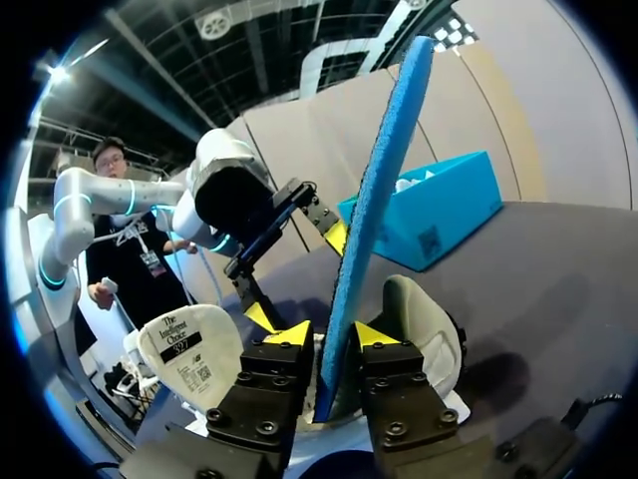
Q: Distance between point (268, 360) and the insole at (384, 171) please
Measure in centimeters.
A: 8.1
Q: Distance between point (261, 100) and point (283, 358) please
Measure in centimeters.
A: 618.5
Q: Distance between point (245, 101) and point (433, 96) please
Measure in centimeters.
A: 497.4
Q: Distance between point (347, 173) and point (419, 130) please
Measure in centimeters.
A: 80.7
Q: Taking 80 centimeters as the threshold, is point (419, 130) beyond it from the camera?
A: Yes.
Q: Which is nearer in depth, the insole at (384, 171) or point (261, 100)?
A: insole at (384, 171)
